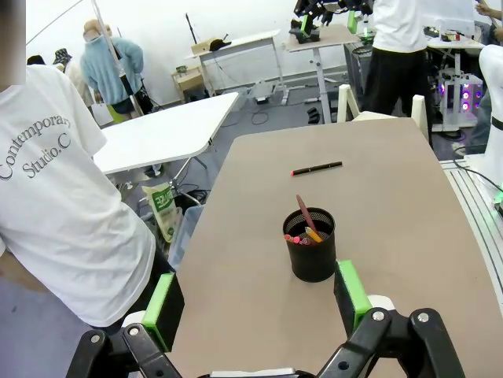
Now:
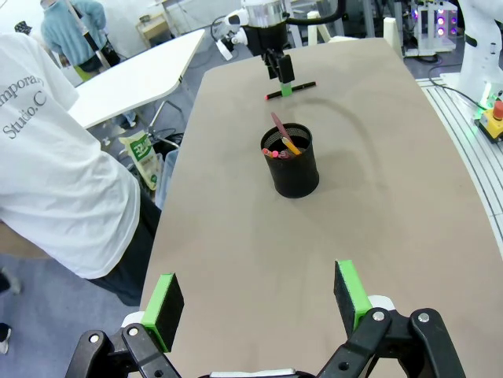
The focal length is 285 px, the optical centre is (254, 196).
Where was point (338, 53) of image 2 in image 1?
[366, 133]
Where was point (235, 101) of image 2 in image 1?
[261, 173]
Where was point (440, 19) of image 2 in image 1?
[465, 93]
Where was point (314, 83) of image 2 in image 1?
[341, 163]
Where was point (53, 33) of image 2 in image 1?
[91, 68]
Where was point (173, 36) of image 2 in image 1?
[206, 92]
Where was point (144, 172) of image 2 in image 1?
[162, 223]
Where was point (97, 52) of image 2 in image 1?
[130, 96]
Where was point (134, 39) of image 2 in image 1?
[169, 88]
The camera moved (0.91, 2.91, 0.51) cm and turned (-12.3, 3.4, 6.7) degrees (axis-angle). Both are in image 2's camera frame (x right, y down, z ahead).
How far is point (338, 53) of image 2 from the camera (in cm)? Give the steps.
In image 1: (366, 133)
Lens distortion: too large to triangulate
Depth by eye ≈ 74.2 cm
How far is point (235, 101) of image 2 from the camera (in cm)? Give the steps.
In image 1: (261, 173)
Lens distortion: small
Without the rotation = (261, 173) rotated by (12.3, -3.4, -6.7) degrees = (237, 110)
Shift in y = 110 - 101 = 9 px, too small to triangulate
Depth by eye ≈ 72.6 cm
